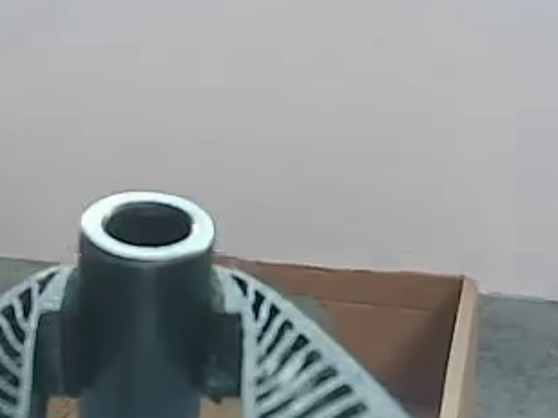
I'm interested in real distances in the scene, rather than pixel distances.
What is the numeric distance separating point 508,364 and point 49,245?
0.300m

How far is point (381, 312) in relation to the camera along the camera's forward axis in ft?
1.231

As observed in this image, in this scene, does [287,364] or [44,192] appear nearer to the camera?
[287,364]

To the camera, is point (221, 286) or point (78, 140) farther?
point (78, 140)

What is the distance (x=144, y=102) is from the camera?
492mm

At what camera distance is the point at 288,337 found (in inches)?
4.30

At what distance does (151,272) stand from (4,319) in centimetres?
2.1

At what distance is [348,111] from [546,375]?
0.166 meters

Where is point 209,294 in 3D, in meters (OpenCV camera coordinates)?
(-0.010, 0.012, 0.116)

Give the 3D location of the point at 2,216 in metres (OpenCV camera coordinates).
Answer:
(-0.189, 0.005, 0.554)

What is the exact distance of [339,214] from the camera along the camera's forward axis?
1.603 feet

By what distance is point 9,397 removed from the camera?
97 millimetres

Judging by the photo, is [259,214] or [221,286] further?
[259,214]

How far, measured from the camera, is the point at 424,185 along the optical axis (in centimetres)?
46.7

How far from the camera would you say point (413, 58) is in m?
0.437

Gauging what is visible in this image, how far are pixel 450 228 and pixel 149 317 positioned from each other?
380mm

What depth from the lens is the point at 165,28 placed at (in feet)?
1.535
